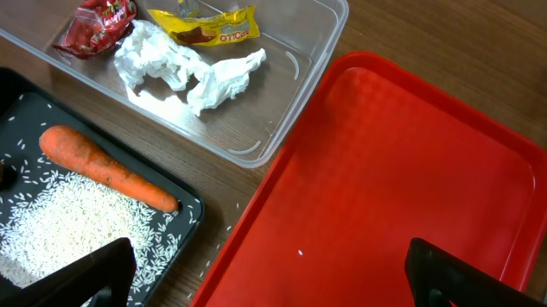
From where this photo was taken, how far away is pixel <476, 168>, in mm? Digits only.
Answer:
336
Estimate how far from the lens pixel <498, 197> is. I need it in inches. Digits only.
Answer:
13.0
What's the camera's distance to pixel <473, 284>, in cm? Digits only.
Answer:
6.5
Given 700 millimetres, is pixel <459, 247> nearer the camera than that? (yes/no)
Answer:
Yes.
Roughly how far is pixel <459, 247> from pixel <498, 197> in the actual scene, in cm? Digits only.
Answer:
8.0
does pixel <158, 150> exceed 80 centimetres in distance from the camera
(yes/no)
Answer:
No.
